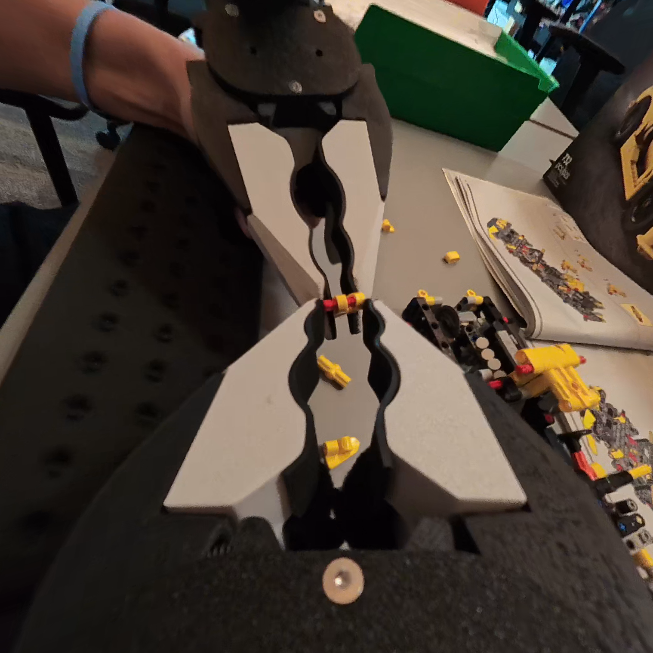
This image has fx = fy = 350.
The distance from the camera to pixel (208, 462) is 72 mm.
Measured from the camera, pixel (131, 383) is 158 mm away.
The estimated depth of pixel (2, 576) from the camera is 111 mm.
Checking the open instruction booklet located at (562, 269) against pixel (274, 497), the one with less depth is pixel (274, 497).
The distance from the camera to pixel (139, 201) is 222 mm.
Pixel (358, 269) and the open instruction booklet located at (562, 269) are 328 mm apart.
